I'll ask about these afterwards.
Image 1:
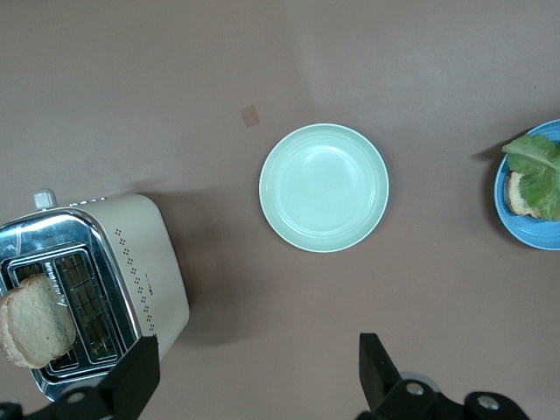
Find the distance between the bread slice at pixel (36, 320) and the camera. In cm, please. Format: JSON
{"estimate_cm": 39.1}
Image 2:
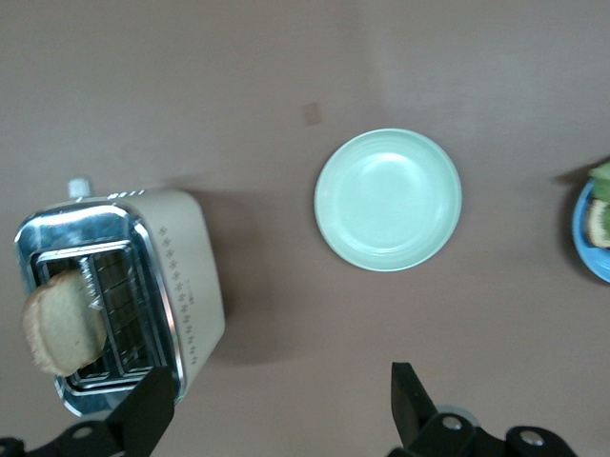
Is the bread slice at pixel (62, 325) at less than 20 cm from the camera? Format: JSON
{"estimate": false}
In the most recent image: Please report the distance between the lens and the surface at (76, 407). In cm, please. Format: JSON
{"estimate_cm": 41.5}
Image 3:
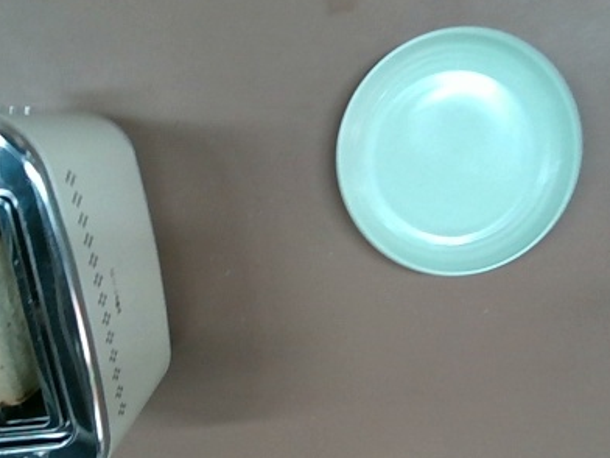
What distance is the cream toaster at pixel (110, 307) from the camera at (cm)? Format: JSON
{"estimate_cm": 40.6}
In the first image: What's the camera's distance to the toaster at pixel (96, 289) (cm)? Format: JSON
{"estimate_cm": 39.9}
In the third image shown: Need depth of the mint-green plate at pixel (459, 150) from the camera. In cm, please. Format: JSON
{"estimate_cm": 50.9}
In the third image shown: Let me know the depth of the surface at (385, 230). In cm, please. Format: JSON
{"estimate_cm": 51.7}
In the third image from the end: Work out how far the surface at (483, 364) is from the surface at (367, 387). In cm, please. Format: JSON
{"estimate_cm": 58.1}
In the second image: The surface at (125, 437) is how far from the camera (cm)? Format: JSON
{"estimate_cm": 11.3}
